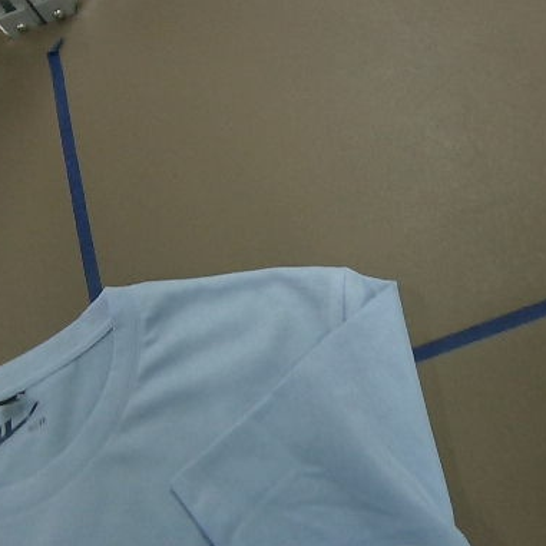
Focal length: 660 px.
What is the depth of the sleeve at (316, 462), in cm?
39.1
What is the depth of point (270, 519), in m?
0.384
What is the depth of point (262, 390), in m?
0.414
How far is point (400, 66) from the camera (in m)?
0.495
